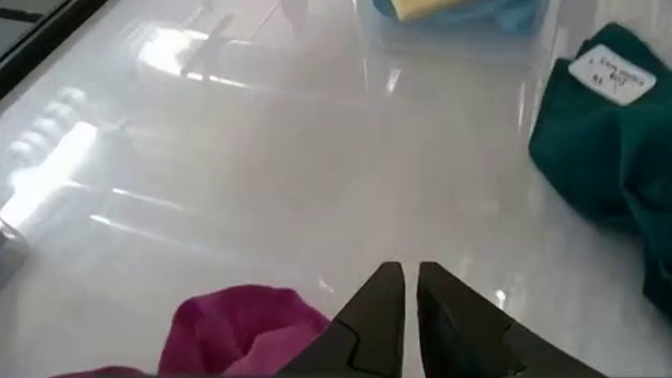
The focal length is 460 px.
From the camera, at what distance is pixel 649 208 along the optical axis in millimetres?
218

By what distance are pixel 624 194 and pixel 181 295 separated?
258mm

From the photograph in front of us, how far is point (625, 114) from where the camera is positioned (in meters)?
0.231

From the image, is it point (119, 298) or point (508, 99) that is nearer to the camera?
point (119, 298)

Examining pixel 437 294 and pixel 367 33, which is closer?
pixel 437 294

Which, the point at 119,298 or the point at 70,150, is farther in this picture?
the point at 70,150

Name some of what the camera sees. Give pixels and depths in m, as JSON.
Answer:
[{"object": "magenta towel", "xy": [241, 344], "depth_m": 0.222}]

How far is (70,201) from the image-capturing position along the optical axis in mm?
354

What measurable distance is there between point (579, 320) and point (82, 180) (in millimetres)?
357

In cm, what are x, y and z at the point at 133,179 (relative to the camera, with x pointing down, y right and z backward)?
(-0.7, -15.0, -35.8)

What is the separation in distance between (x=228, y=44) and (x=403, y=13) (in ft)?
0.541

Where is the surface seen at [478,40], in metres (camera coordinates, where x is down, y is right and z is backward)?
(-0.126, 0.122, -0.389)

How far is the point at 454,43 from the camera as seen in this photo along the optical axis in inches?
15.40

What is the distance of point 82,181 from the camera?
36.4 cm

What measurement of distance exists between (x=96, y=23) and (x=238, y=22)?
0.524ft

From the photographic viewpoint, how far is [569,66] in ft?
1.064

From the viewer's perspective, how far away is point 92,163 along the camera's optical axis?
37.5cm

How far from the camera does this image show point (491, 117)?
0.334 metres
